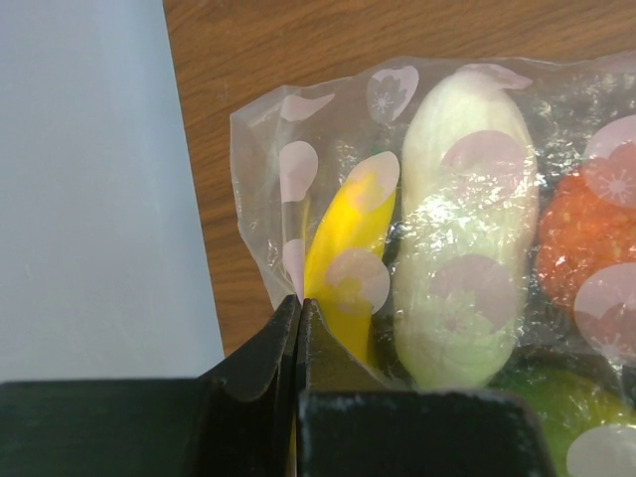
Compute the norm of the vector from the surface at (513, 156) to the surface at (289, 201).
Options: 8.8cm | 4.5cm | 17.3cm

8.8cm

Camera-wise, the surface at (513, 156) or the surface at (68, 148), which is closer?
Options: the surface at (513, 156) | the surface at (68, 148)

the surface at (513, 156)

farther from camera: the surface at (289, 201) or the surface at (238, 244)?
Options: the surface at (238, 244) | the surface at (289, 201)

the surface at (238, 244)

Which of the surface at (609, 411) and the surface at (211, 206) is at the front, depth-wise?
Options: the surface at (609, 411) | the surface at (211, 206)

the surface at (609, 411)

